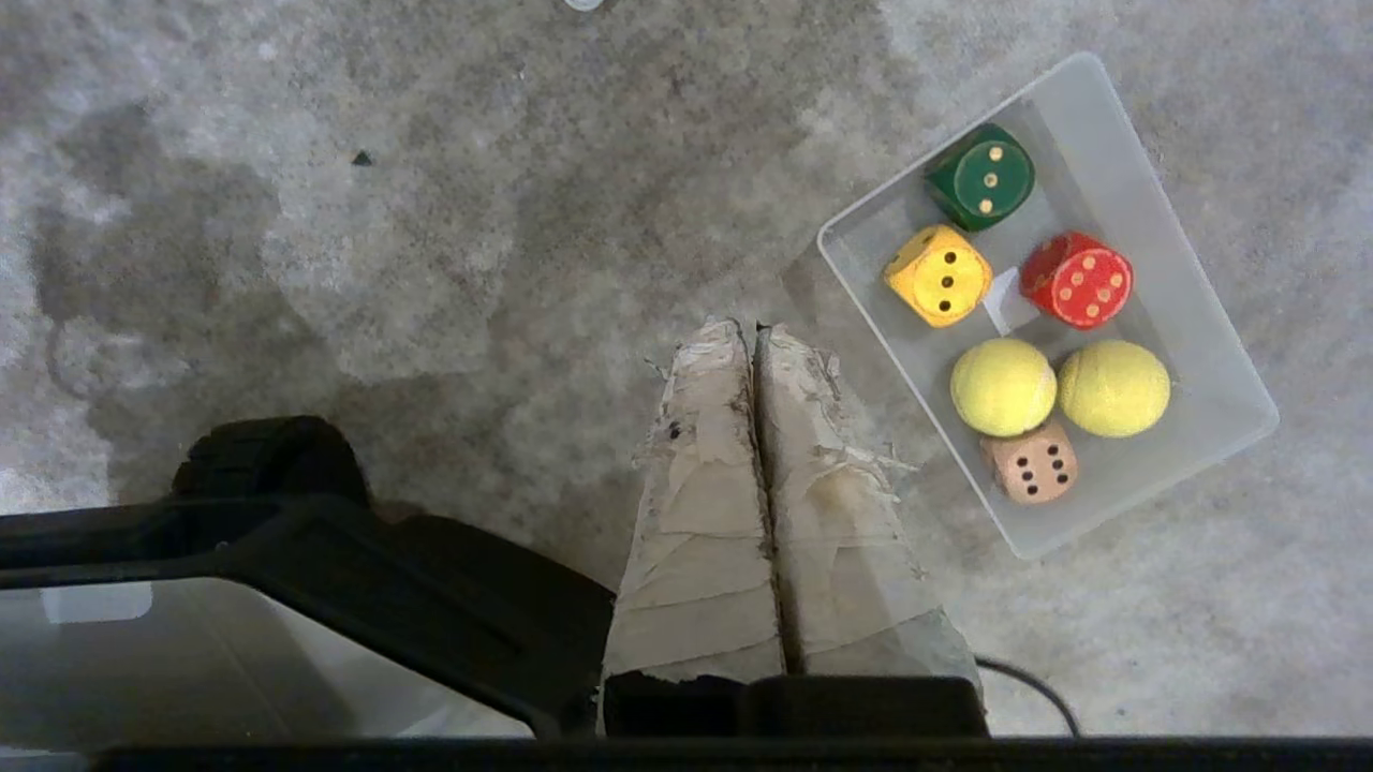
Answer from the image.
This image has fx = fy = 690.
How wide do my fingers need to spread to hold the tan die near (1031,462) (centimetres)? 5.4 cm
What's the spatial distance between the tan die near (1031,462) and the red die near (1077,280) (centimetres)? 12.2 cm
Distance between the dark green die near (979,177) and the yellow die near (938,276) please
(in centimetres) 6.1 cm
